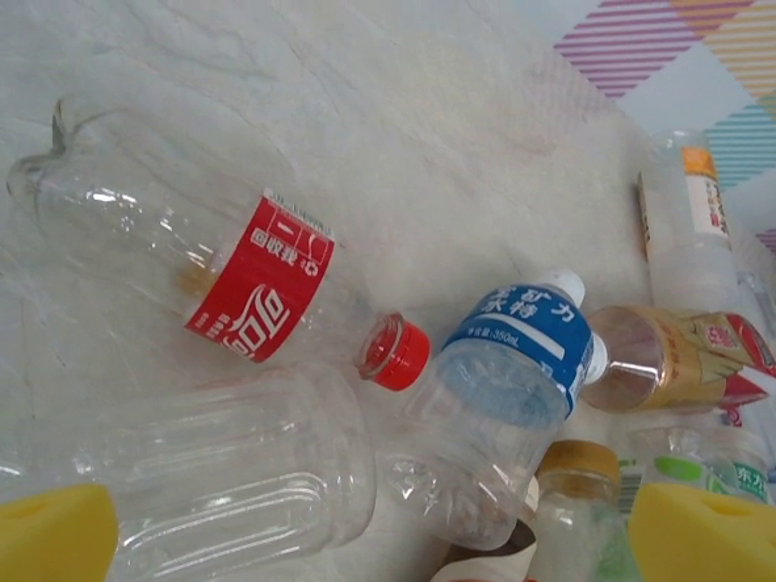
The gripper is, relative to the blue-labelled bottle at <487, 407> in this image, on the left.
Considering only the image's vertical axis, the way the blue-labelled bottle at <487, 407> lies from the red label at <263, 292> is down.
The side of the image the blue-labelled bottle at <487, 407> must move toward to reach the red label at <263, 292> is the left.
